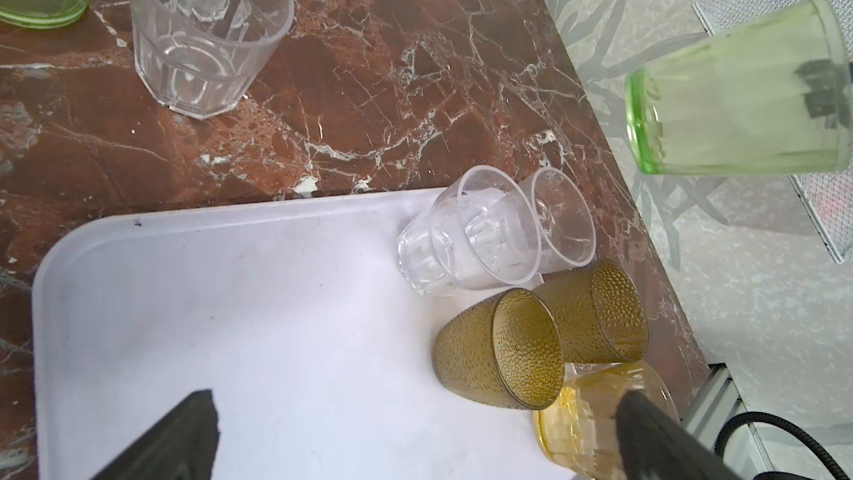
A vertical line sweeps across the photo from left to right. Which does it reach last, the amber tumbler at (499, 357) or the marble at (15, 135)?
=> The amber tumbler
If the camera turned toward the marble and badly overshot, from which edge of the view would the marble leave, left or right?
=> Right
